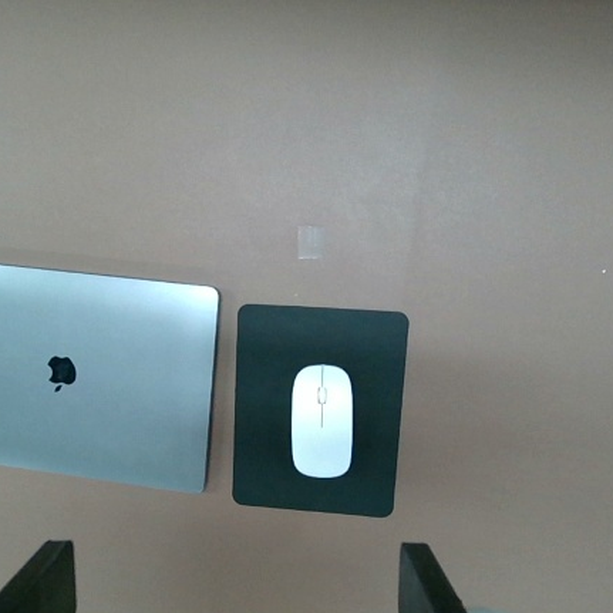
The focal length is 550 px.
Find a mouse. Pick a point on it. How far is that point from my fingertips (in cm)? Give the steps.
Where the fingertips would meet: pixel (238, 555), depth ≈ 16.4 cm
Mouse: pixel (320, 394), depth ≈ 53.2 cm
Forward = object depth - fingertip depth = 53.2 - 16.4 = 36.8 cm
Right of the fingertips ≈ 5.6 cm
Down from the fingertips ≈ -1.7 cm
Distance = √(forward² + right² + down²) = √(36.8² + 5.6² + (-1.7)²) = 37.3 cm
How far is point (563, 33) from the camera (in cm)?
46.5
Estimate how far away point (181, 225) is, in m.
0.53
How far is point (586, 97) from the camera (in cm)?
47.1
